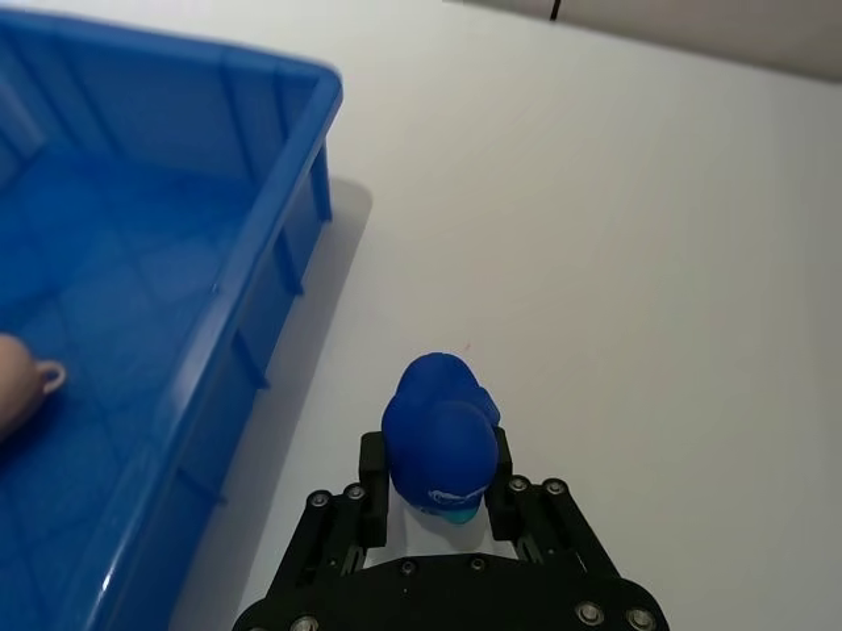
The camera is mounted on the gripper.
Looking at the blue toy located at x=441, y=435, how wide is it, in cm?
3.7
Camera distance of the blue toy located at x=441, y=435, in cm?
14.8
